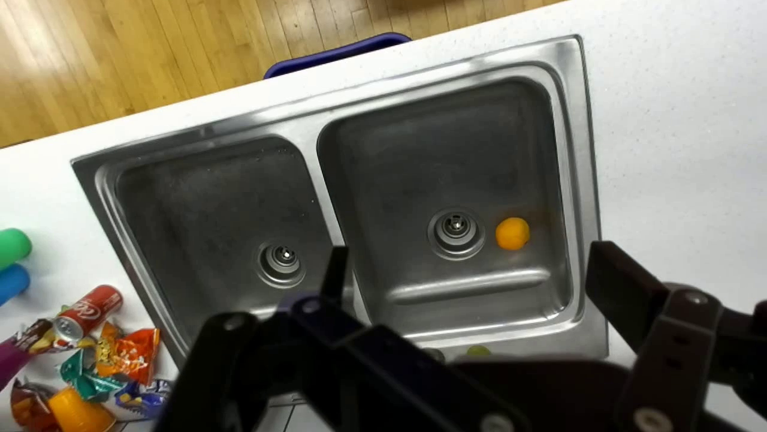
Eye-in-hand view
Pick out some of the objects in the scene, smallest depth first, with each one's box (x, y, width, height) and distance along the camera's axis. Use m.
1. red soda can: [53, 285, 70, 55]; 0.752 m
2. green cup: [0, 228, 32, 43]; 0.800 m
3. orange ball: [496, 217, 34, 33]; 0.820 m
4. stainless steel sink: [73, 37, 534, 325]; 0.823 m
5. blue cup: [0, 264, 31, 42]; 0.823 m
6. purple cup: [0, 338, 32, 52]; 0.841 m
7. orange snack bag: [96, 322, 64, 63]; 0.847 m
8. orange plastic cup: [49, 386, 67, 46]; 0.908 m
9. dark blue plastic bin: [264, 32, 147, 47]; 0.943 m

